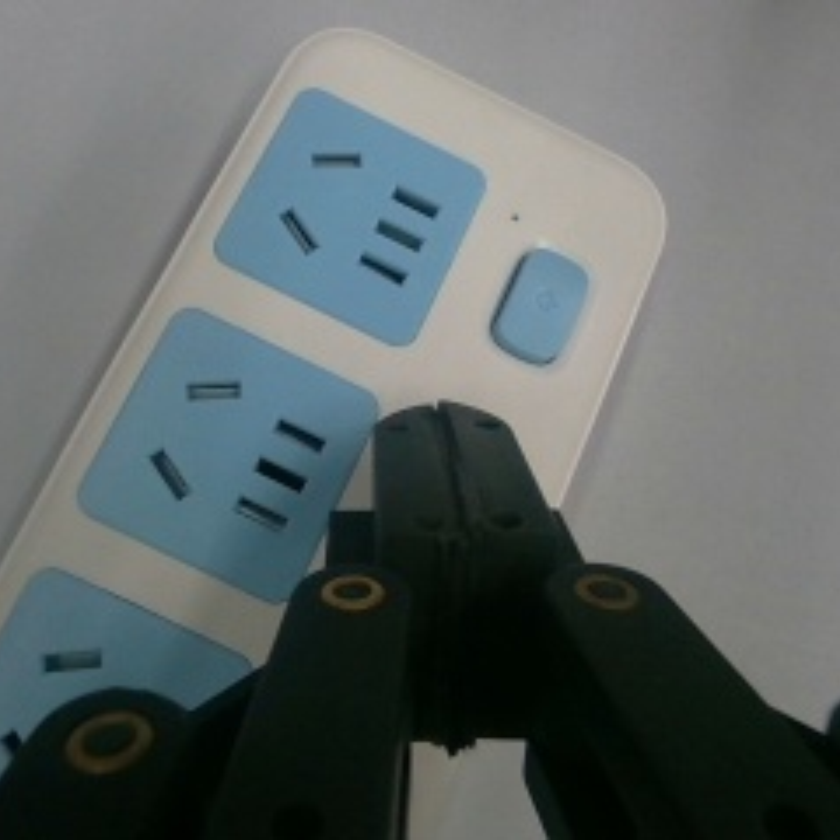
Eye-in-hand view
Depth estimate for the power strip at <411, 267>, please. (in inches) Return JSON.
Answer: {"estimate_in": 4.7}
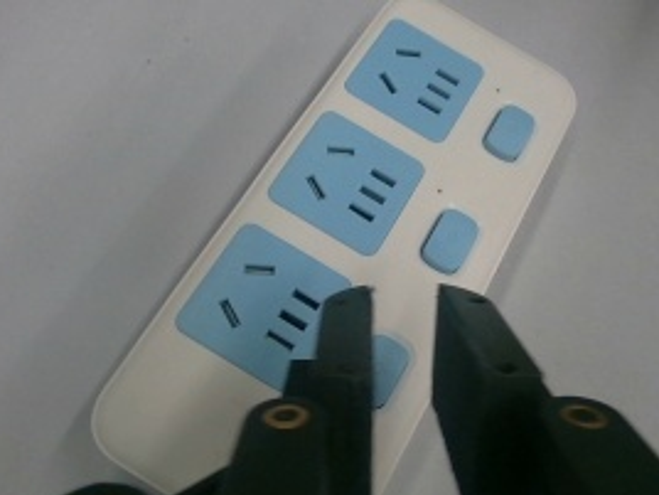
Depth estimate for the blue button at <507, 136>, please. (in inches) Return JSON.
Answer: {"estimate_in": 6.3}
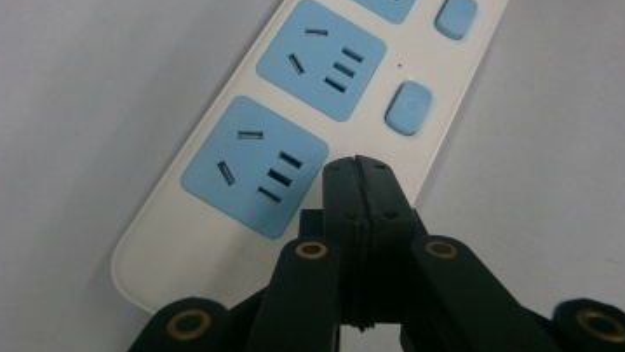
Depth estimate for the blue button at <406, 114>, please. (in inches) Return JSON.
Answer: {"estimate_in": 4.9}
